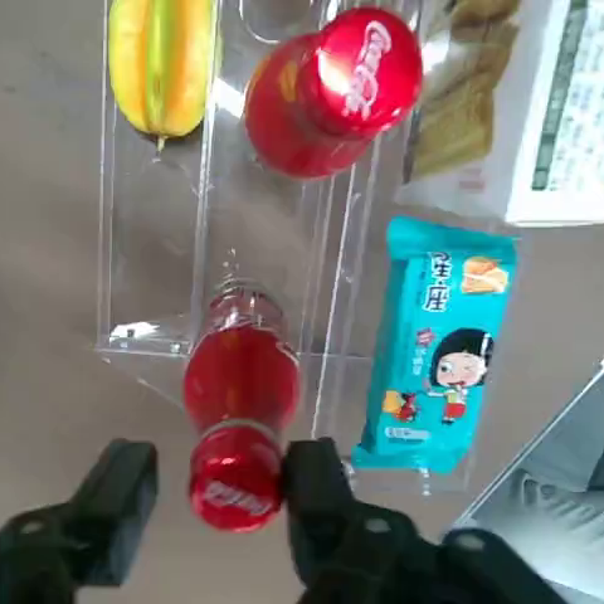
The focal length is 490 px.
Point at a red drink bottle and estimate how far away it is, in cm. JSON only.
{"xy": [339, 84], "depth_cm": 11.1}
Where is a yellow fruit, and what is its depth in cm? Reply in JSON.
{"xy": [159, 38], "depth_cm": 27.8}
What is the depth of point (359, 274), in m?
0.39
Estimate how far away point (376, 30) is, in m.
0.11
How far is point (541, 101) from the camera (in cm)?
12.5
